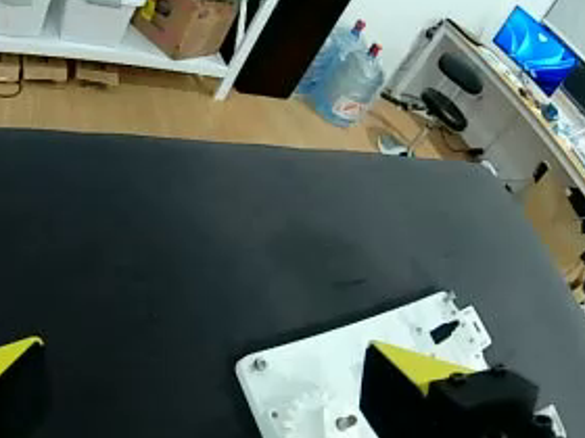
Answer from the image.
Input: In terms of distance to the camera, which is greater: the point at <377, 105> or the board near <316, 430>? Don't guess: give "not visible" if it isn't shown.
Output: The point at <377, 105>.
